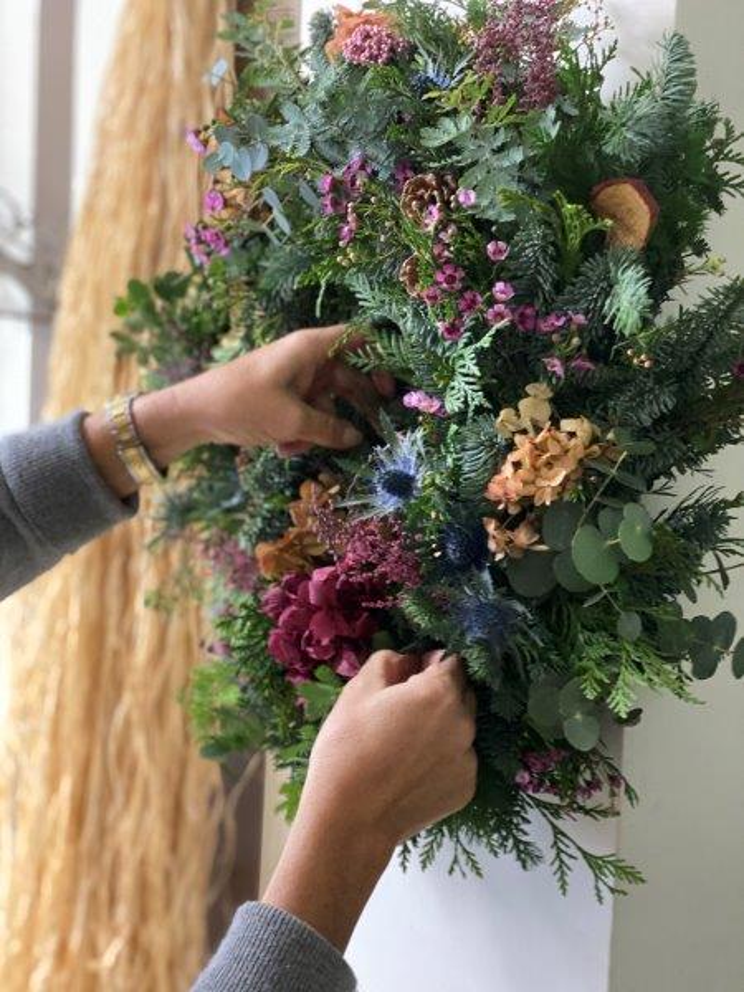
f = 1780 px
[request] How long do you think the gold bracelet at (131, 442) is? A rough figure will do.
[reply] 67 mm
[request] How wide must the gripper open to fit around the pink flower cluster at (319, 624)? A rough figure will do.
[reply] 67 mm
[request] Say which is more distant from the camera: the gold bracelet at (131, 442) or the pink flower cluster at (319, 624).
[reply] The gold bracelet
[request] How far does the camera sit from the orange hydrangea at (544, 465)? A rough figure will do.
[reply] 967 mm
